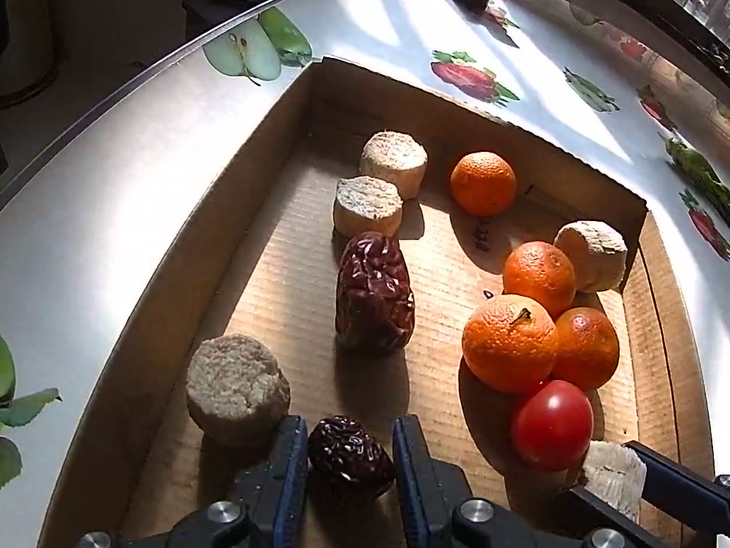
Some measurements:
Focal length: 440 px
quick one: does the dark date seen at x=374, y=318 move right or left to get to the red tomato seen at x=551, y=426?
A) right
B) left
A)

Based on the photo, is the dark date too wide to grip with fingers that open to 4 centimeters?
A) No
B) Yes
A)

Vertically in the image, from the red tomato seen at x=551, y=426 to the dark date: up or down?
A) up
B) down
A)

